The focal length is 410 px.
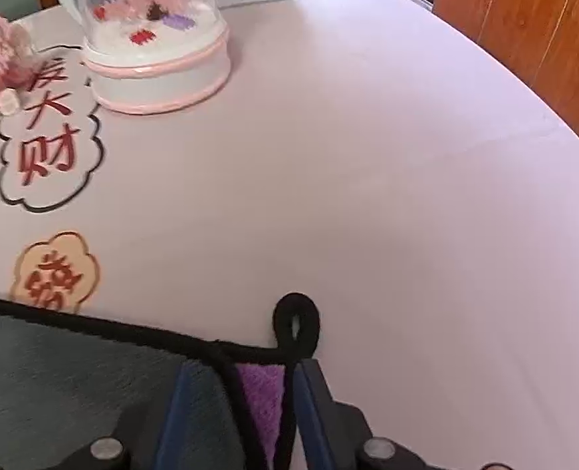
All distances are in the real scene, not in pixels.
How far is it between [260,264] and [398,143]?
127mm

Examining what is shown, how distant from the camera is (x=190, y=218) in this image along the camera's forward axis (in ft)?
0.678

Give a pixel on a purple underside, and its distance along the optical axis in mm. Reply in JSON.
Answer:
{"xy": [263, 400], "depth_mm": 147}

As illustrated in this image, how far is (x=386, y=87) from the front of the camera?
0.961ft

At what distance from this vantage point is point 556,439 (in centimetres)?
15.0

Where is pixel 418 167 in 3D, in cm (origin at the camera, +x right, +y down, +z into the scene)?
(8.0, -4.2, 24.3)

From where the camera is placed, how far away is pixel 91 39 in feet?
0.770

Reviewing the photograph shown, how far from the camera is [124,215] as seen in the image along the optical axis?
20.5 cm

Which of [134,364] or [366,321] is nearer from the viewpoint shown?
[134,364]

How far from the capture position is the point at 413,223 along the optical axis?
0.217 metres

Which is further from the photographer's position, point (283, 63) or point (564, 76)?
point (564, 76)

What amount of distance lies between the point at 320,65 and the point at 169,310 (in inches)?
8.86

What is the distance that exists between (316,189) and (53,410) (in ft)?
0.563

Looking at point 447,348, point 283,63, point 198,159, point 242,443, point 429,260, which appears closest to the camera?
point 242,443

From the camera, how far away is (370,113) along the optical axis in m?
0.271

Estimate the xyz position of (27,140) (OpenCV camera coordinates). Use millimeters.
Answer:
(-179, -70, 238)

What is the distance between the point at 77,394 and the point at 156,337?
42 millimetres

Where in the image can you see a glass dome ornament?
[152, 6]

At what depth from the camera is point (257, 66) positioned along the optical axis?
0.971 ft
